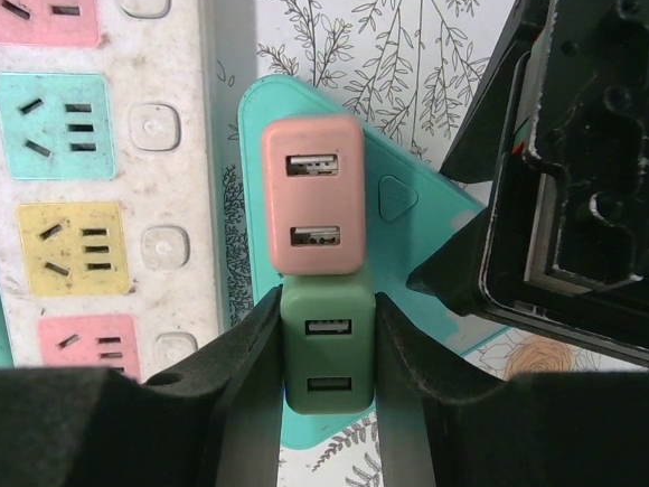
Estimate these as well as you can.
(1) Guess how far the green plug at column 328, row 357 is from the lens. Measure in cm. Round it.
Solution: About 12 cm.
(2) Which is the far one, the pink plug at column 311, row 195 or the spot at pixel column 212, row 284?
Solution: That would be the spot at pixel column 212, row 284.
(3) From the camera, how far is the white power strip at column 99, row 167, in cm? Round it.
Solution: The camera is 15 cm from the white power strip at column 99, row 167.
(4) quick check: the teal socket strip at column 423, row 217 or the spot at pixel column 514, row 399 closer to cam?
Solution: The spot at pixel column 514, row 399 is closer to the camera.
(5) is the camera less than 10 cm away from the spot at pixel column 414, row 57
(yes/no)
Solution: no
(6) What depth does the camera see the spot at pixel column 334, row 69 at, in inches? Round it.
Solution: Looks like 7 in.
